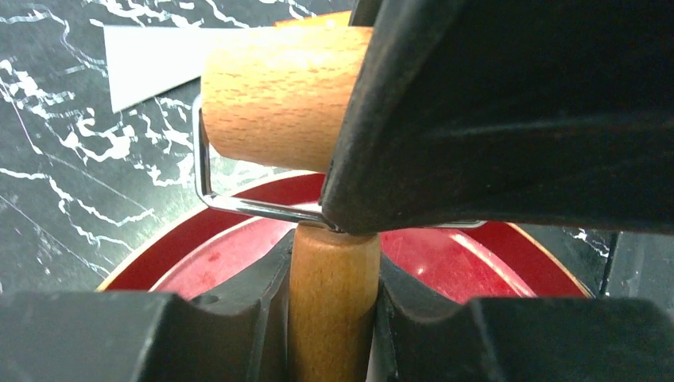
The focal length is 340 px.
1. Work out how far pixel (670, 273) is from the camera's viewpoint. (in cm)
24.2
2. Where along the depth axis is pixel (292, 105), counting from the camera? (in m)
0.062
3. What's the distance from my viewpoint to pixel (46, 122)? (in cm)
22.1
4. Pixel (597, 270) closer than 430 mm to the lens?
yes
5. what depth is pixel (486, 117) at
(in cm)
4.3
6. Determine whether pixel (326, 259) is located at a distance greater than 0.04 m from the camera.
yes
